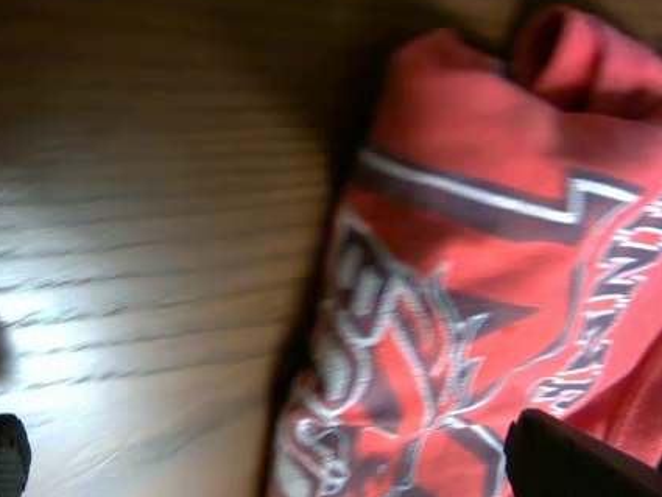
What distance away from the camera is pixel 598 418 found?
0.225 m

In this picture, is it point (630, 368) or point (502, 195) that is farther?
point (630, 368)

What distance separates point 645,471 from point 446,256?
0.053m

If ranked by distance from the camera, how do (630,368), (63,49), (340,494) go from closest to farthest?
1. (63,49)
2. (340,494)
3. (630,368)

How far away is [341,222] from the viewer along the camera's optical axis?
0.127 metres

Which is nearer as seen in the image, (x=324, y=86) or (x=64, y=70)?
(x=64, y=70)

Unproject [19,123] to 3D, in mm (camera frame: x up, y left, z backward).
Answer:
(22, 54, -82)

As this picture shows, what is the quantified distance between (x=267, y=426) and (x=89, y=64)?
0.113 m

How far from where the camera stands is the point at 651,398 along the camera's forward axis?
21.7 centimetres

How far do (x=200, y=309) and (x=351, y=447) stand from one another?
2.21 inches

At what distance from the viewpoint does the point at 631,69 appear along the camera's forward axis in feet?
0.494

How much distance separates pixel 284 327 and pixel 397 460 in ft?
0.163

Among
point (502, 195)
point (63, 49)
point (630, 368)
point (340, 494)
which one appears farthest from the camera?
point (630, 368)

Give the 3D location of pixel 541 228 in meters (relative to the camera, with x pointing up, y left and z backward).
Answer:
(0.004, -0.047, -0.120)

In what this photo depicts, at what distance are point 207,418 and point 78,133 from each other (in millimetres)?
85

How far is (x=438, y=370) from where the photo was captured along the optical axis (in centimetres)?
13.0

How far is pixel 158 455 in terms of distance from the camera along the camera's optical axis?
0.131 metres

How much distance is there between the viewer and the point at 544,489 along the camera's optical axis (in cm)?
8.7

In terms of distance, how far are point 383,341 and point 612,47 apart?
10.0 cm

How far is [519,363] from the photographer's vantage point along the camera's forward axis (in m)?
0.145

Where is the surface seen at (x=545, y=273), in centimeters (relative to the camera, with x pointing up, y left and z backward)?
(-0.6, -5.1, -12.8)

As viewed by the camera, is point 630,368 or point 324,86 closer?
point 324,86

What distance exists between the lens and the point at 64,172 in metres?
0.089
